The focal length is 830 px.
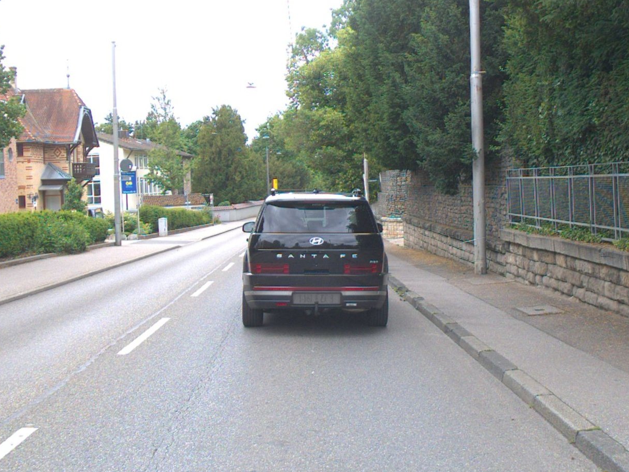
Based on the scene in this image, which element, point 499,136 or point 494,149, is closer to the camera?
point 494,149

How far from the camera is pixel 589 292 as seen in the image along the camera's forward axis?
11.4 metres

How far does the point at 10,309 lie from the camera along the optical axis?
15068 mm

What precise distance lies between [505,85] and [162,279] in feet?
29.3

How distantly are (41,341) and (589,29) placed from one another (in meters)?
7.71

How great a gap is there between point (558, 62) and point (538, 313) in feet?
13.0

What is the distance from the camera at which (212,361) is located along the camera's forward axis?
8467 millimetres

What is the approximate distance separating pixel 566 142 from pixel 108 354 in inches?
293

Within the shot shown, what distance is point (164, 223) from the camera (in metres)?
50.4

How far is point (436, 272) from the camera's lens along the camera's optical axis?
59.8 feet

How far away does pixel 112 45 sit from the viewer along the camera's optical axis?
38.0m

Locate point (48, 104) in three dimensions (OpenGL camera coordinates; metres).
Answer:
(-21.03, 9.91, -65.48)

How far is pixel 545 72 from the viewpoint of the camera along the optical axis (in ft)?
42.6

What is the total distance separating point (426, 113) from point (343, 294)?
11.0 metres

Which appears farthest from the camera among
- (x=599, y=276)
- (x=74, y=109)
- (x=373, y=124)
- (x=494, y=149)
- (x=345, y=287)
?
(x=74, y=109)

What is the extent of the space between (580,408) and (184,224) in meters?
57.9

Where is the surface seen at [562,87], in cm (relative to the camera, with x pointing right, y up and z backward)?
(358, 205, -1197)

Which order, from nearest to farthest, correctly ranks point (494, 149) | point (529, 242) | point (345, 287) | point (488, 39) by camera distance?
1. point (345, 287)
2. point (529, 242)
3. point (494, 149)
4. point (488, 39)

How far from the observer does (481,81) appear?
646 inches

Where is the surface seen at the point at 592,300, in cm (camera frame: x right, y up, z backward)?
(375, -83, -1126)

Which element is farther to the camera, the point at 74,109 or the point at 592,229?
the point at 74,109

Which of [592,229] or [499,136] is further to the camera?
[499,136]

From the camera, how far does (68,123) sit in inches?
2538
